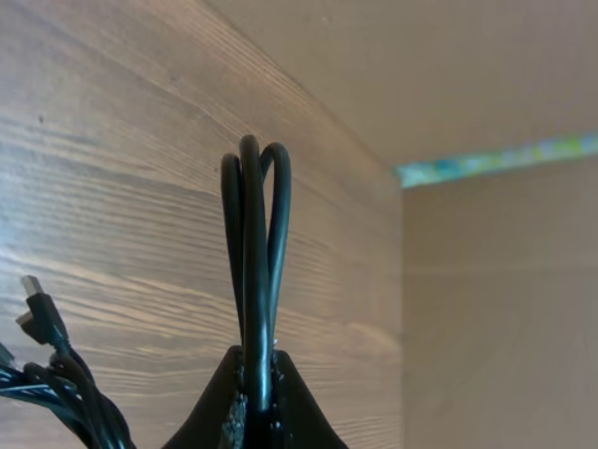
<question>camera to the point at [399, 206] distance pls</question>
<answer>99.8 cm</answer>
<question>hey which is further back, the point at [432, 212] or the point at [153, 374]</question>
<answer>the point at [432, 212]</answer>
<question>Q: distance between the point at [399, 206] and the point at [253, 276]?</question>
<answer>95.0 cm</answer>
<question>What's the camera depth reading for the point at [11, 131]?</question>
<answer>31.6 cm</answer>
